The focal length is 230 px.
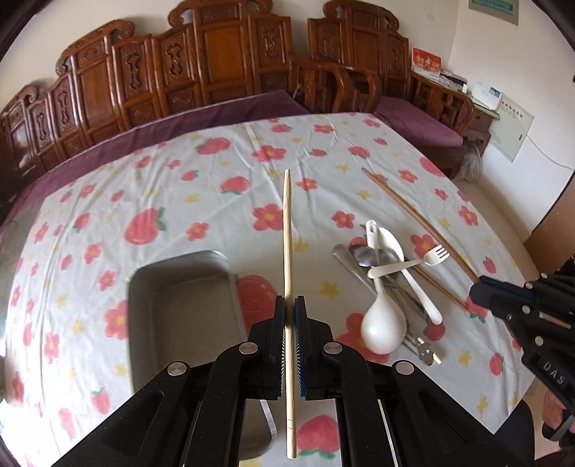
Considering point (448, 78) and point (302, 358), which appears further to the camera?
point (448, 78)

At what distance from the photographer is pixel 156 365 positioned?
193 millimetres

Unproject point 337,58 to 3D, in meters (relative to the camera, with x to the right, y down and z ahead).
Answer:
(0.273, -0.978, 0.991)

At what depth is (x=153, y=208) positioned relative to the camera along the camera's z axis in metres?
0.35

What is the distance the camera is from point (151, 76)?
78.7 centimetres

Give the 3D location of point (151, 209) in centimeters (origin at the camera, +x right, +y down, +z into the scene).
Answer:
(-23.7, -4.5, 35.0)

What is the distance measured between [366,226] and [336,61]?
1.19 meters

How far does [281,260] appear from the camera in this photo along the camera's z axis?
0.950ft

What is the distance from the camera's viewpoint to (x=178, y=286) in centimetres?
25.8

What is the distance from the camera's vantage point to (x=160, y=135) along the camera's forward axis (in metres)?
0.78

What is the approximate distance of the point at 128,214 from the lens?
34.3 cm

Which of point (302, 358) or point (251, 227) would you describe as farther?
point (251, 227)

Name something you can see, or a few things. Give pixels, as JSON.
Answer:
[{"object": "pale chopstick", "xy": [288, 253]}]

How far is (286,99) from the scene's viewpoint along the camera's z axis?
0.95 m

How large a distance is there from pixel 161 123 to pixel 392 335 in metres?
1.14

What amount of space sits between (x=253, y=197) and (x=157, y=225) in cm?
16.4

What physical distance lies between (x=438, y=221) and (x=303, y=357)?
37.8cm

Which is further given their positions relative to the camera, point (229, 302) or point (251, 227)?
point (251, 227)
